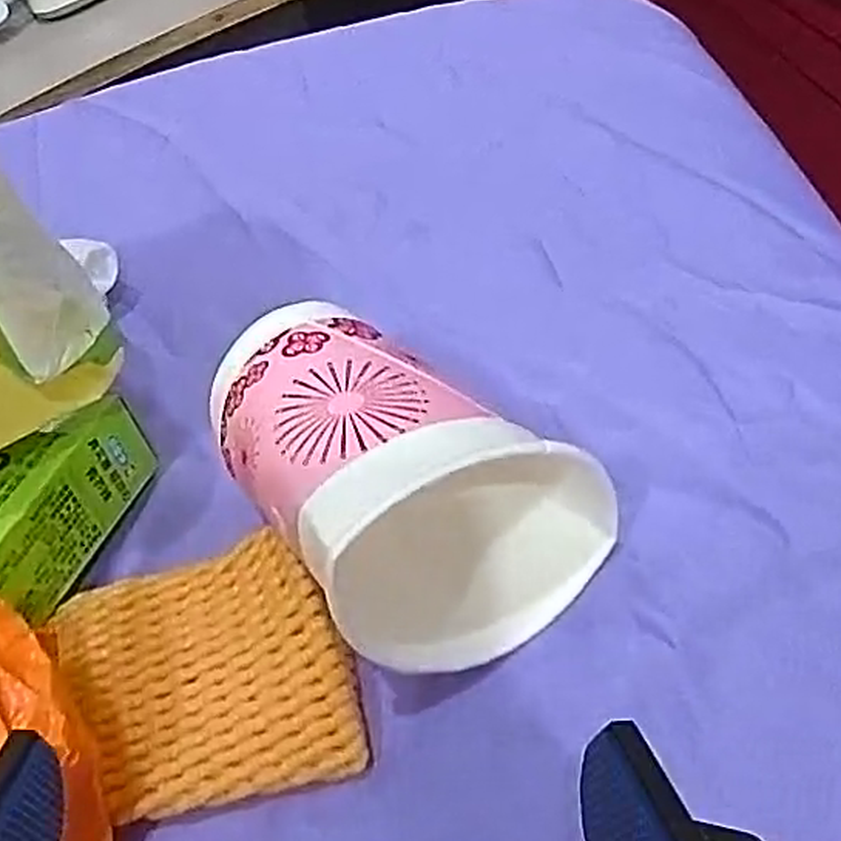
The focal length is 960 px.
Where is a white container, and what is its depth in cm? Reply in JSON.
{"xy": [449, 533], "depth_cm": 19.3}
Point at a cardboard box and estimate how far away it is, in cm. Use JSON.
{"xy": [11, 525], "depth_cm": 23.5}
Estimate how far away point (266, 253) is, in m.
0.332
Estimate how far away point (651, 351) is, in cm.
26.6
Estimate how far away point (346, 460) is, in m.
0.187
